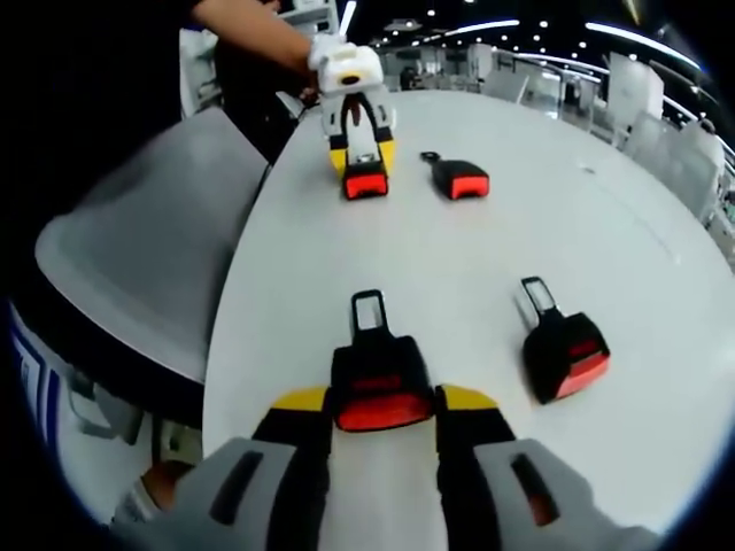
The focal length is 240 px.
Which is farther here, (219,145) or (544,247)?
(219,145)

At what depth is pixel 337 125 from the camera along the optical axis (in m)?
0.263

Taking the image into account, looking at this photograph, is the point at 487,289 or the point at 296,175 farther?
the point at 296,175

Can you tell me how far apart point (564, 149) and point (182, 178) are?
0.739 meters

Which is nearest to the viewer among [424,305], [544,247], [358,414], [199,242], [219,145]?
[358,414]

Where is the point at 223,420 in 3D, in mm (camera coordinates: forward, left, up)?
(120, 103, -94)

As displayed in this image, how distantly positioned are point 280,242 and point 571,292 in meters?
0.274

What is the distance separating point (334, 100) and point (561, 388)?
361 millimetres

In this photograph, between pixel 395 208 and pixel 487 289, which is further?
pixel 395 208

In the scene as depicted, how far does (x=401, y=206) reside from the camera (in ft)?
0.814

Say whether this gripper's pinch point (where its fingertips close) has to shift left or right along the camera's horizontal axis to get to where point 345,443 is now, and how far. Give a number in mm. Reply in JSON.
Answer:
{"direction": "left", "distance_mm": 21}

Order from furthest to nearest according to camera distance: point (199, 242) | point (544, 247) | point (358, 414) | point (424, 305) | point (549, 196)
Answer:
1. point (549, 196)
2. point (199, 242)
3. point (544, 247)
4. point (424, 305)
5. point (358, 414)

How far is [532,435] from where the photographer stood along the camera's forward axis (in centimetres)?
9.4

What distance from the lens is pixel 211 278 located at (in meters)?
0.222

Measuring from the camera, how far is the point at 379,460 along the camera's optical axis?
102 millimetres

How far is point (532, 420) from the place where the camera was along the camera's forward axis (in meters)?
0.100

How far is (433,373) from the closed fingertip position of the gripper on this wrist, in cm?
3.1

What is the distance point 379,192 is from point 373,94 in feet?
0.459

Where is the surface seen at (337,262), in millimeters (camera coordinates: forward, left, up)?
(203, 33, 16)

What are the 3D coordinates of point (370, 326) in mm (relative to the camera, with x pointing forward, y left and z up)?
(156, 4, -29)

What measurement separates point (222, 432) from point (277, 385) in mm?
57

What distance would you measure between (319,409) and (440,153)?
392mm

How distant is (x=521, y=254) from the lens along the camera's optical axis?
0.183m

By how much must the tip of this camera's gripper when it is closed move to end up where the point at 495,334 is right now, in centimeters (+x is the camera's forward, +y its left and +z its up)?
(1.5, -7.3, 2.7)

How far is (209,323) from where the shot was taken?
0.191 meters

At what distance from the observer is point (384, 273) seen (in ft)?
0.616

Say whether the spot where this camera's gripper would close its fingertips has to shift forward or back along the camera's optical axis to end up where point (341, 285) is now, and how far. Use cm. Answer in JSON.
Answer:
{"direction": "forward", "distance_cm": 6.0}
